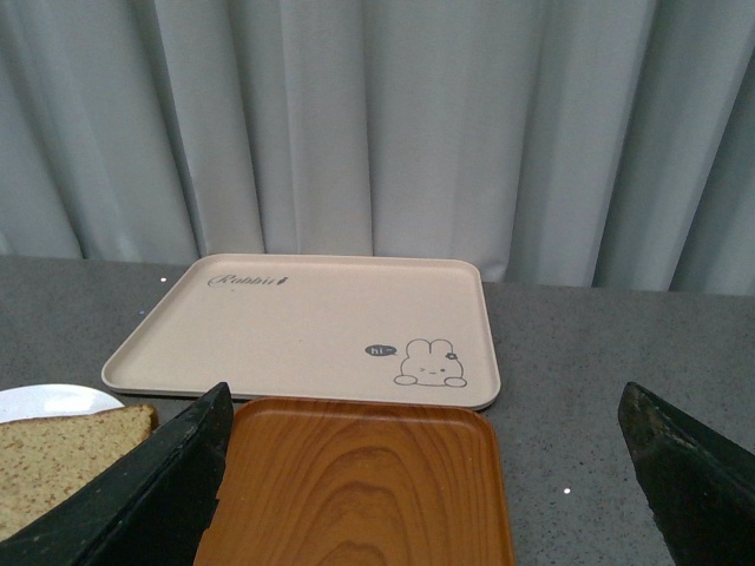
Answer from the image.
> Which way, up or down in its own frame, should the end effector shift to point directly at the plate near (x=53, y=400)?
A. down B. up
A
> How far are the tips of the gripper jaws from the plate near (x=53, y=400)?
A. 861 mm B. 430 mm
B
